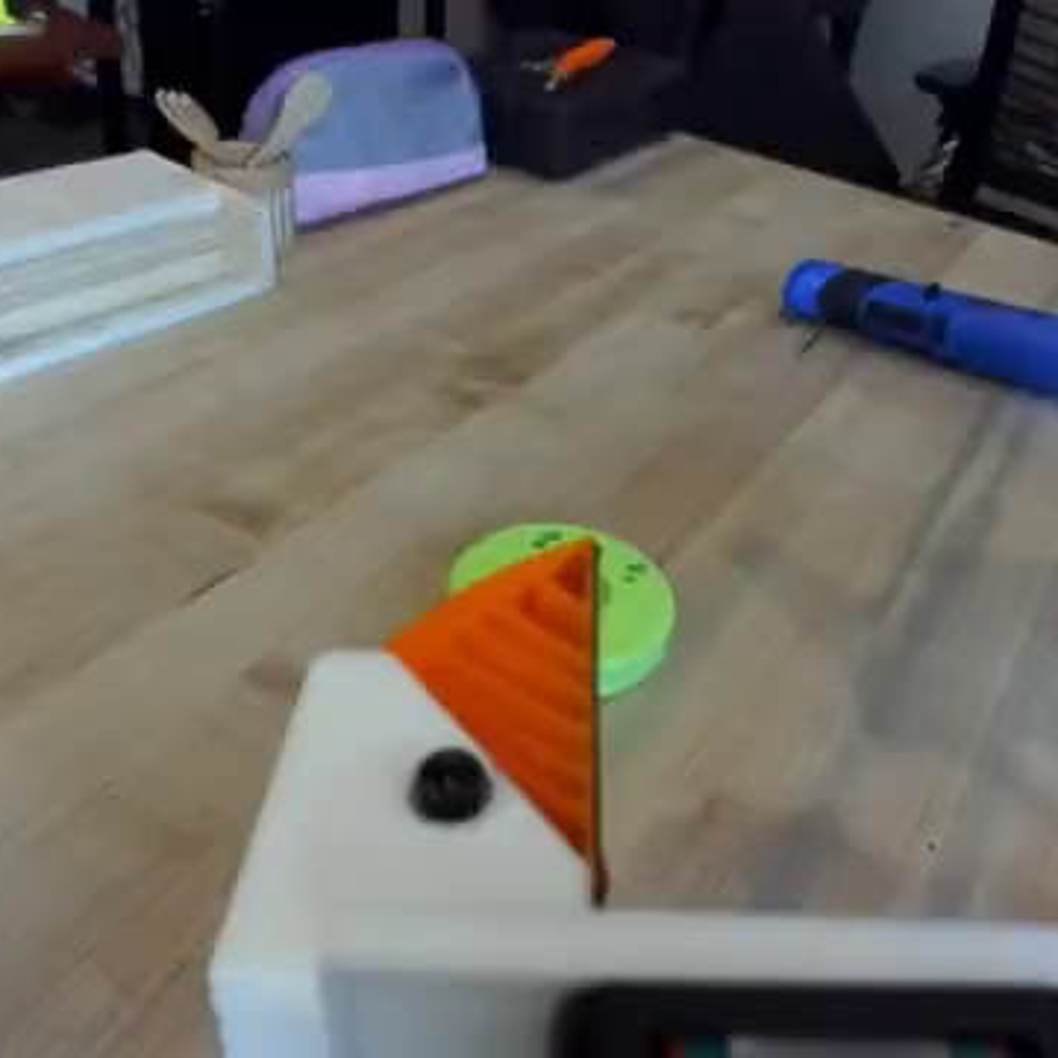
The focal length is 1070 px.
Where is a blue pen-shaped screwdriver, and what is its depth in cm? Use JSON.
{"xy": [953, 324], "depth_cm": 66.3}
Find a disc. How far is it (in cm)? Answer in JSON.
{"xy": [636, 615], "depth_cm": 41.4}
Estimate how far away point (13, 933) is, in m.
0.303
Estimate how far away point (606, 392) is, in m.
0.601
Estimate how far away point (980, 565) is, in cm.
50.9
